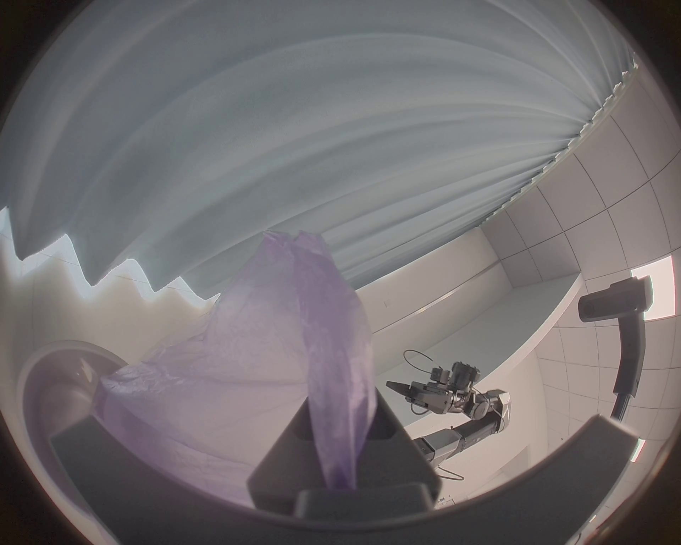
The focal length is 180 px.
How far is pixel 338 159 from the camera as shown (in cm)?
40.7

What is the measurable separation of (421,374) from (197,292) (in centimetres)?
227.0

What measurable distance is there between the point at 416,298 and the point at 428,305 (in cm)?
18.5

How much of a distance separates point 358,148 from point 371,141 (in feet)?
0.135

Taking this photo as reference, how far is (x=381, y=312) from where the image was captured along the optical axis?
2.217m

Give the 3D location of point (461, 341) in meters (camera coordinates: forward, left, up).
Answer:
(1.983, -1.534, -0.861)

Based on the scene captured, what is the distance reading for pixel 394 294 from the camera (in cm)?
222.8

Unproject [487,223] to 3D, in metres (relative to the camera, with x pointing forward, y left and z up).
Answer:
(2.083, -2.045, 0.688)

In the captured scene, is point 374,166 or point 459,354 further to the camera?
point 459,354

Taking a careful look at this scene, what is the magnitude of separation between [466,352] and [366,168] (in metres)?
2.350

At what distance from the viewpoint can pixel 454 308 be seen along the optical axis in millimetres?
2135

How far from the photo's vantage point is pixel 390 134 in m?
0.387

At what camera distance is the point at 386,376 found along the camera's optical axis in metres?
2.039

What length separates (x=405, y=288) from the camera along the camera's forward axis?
7.298 feet

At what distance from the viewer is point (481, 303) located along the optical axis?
2115 millimetres

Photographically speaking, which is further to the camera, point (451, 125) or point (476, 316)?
point (476, 316)

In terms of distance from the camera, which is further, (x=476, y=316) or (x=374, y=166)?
(x=476, y=316)

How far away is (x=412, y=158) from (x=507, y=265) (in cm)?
268.7

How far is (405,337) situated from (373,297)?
656 millimetres

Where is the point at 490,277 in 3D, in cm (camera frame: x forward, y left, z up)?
(214.6, -211.5, -6.1)

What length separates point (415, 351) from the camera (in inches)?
83.14
